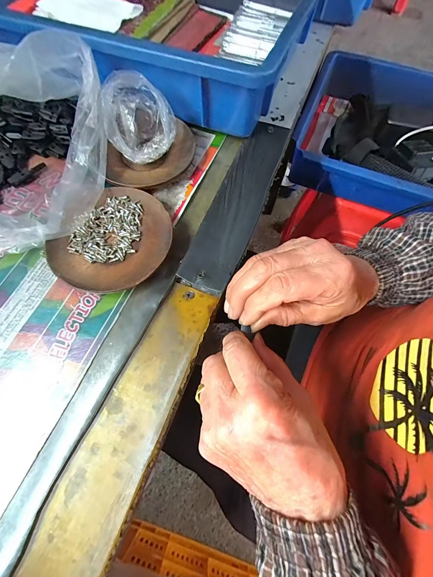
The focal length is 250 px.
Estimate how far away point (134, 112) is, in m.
0.243
